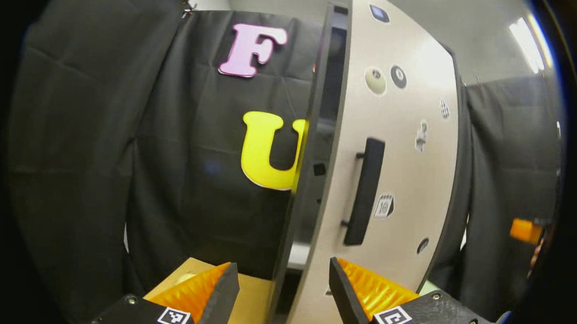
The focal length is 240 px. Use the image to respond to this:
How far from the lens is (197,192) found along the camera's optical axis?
0.886m

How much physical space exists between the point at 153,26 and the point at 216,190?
943mm

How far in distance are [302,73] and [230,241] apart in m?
0.863

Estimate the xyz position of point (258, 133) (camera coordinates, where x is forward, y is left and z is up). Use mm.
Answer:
(899, 119, 124)

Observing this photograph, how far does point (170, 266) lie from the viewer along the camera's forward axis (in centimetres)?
87.9

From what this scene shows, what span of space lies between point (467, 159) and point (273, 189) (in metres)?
1.120

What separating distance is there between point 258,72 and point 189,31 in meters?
0.503

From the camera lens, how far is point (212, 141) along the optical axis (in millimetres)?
898

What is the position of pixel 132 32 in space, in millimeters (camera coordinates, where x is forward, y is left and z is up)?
(704, 688, 638)

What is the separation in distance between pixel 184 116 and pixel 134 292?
3.640ft

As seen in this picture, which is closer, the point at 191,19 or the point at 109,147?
the point at 109,147

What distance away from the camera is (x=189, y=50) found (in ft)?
3.119

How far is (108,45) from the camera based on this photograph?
2.007 feet

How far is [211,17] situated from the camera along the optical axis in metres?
0.951

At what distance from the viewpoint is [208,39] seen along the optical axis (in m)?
0.937

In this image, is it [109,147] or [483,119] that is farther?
[483,119]

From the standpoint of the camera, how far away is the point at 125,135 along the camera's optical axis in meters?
0.853

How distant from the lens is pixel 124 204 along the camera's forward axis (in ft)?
2.891

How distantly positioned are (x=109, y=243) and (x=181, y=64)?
103.3 cm

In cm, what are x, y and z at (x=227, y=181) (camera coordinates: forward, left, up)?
(88.3, 23.7, -8.7)
